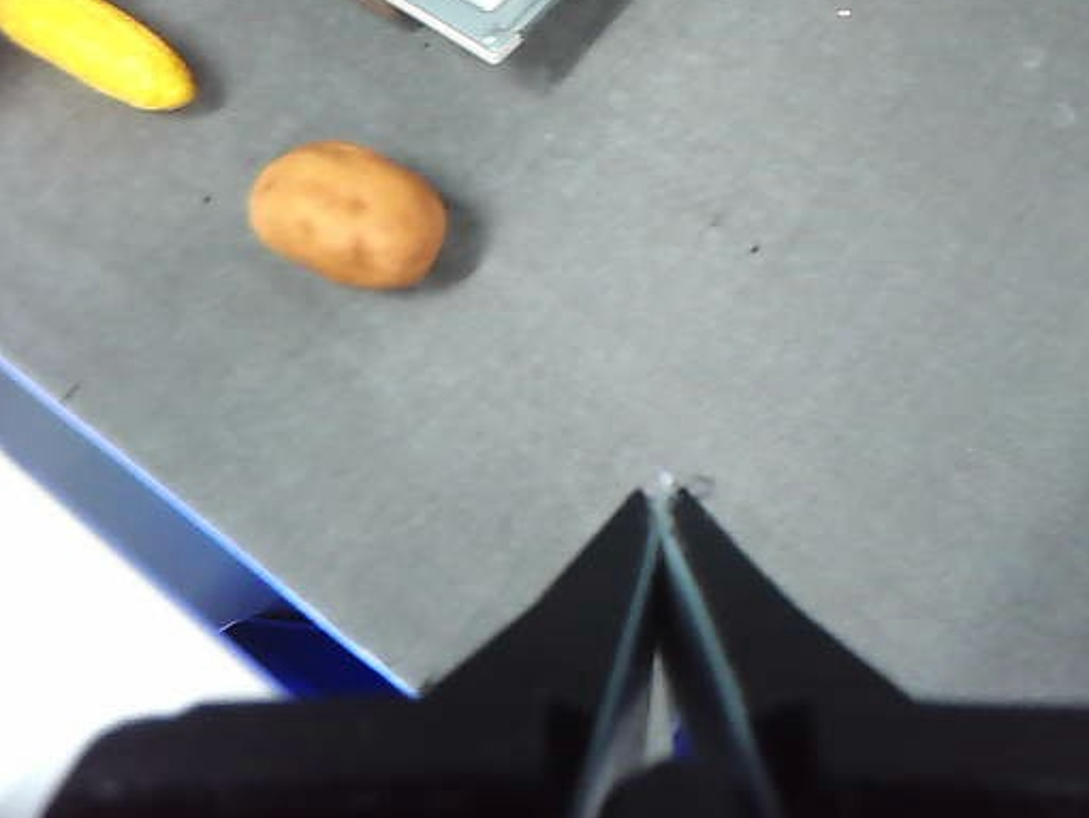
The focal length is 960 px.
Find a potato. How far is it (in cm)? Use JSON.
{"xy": [340, 210], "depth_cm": 42.7}
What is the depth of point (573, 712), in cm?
6.9
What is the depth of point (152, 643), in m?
0.41
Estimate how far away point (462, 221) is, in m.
0.49
